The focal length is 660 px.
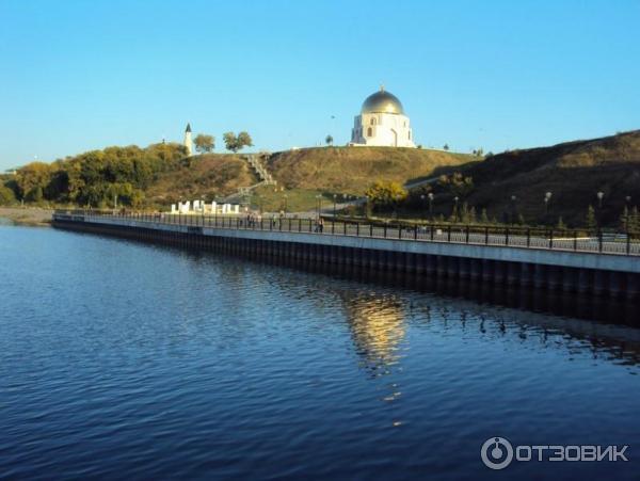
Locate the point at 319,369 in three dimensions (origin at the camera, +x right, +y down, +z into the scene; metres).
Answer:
(-0.02, 5.06, 25.84)

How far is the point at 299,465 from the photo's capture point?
55.1 feet

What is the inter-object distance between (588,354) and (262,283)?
29008 mm

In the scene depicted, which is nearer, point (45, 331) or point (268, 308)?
point (45, 331)

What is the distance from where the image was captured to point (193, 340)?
30.5m

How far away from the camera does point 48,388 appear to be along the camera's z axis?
22859mm

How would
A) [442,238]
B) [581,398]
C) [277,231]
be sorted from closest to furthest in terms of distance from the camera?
[581,398], [442,238], [277,231]

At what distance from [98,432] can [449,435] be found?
1008 centimetres

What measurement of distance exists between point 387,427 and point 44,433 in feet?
32.6

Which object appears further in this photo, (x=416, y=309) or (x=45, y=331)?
(x=416, y=309)

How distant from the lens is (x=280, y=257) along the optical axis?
72.7 metres

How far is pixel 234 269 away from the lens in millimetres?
63906

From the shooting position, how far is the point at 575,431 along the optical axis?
19.5m

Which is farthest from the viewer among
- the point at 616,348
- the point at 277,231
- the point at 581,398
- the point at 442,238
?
the point at 277,231

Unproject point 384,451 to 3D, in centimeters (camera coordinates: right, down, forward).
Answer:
(174, 568, 1775)

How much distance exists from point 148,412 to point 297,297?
25.1m

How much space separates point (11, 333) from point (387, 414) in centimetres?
2004

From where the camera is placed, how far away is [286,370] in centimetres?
2558

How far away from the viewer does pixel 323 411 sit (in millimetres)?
20906

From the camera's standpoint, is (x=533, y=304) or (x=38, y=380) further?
(x=533, y=304)

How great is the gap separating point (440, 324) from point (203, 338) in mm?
12851

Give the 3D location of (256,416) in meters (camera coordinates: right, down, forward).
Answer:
(-1.95, 5.41, 20.28)

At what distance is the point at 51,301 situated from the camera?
135 ft
